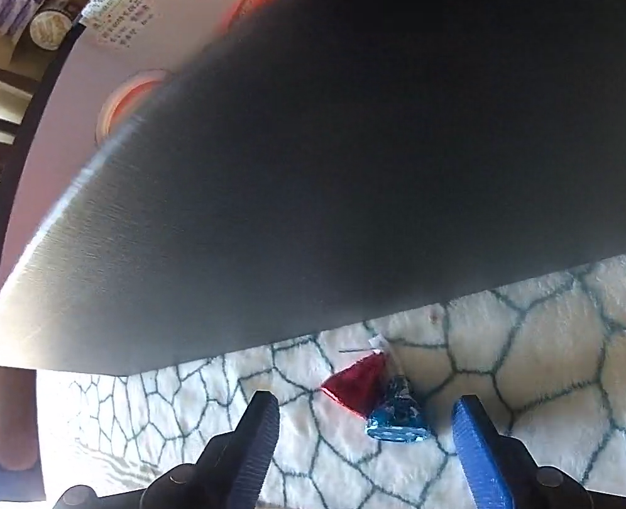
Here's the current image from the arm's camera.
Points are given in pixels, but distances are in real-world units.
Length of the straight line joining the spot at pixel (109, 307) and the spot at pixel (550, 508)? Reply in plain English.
Best guess: 11.4 cm.
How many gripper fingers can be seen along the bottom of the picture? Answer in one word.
Two
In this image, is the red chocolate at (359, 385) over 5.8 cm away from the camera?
yes
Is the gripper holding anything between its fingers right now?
No, nothing
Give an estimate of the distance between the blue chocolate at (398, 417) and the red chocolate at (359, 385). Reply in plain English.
Approximately 1.8 cm.
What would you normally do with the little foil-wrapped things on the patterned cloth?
Unwrap and eat them
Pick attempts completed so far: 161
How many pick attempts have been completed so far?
So far, 161 pick attempts have been completed.
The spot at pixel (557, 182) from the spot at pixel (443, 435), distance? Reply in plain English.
I'd say 9.8 cm.
